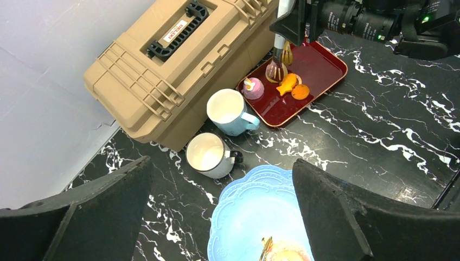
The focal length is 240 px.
1. Compute the lateral displacement of the white mug seen at (210, 156) from the center of the fingertips.
(A) 0.03 m right
(B) 0.03 m left
(B)
2. How far are the fingers' ends from the light-blue mug seen at (225, 106)?
(A) 0.36 m
(B) 0.72 m
(A)
3. please estimate depth for the white mug seen at (210, 156)
(A) 0.26 m
(B) 0.49 m
(C) 0.14 m
(B)
